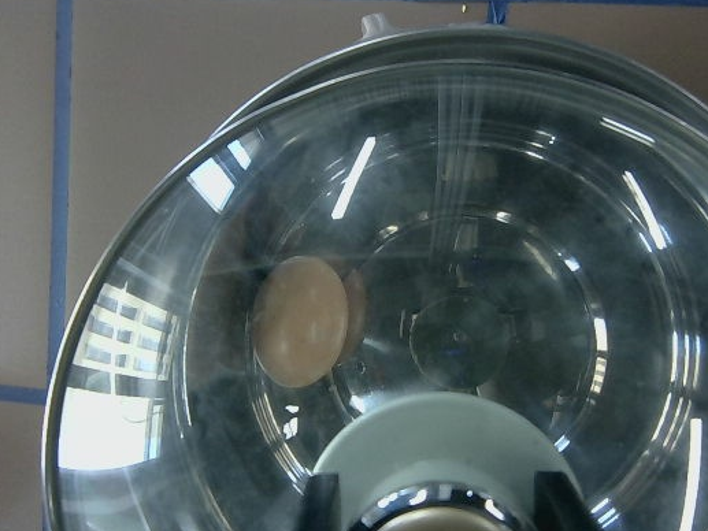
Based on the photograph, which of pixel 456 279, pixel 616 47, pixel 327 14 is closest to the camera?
pixel 456 279

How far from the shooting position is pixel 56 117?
14.72 inches

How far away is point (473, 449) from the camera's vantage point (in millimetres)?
160

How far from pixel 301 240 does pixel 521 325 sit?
102mm

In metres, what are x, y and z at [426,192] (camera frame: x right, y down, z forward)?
(0.029, -0.029, 0.252)

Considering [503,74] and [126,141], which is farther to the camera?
[126,141]

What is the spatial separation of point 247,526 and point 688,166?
197mm

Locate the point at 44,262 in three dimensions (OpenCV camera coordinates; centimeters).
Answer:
(-18.0, -0.2, 38.1)

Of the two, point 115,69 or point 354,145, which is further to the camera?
point 115,69

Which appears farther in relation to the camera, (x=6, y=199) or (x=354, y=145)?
(x=6, y=199)

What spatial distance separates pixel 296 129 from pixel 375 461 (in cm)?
11.1

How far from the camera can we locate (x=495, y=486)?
147 mm

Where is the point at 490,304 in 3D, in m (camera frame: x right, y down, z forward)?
(0.060, 0.017, 0.273)

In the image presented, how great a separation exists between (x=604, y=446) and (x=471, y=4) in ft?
0.744

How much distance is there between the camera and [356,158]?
23.6 cm

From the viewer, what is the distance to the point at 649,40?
12.19 inches

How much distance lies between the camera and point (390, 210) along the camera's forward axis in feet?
0.846

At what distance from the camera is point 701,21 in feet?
1.000

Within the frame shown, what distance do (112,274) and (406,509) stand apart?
0.392ft

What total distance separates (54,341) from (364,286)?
0.698 feet

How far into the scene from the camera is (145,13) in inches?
14.17

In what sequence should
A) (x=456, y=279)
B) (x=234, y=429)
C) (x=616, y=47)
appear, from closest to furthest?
1. (x=234, y=429)
2. (x=456, y=279)
3. (x=616, y=47)

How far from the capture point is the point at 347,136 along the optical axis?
8.80 inches
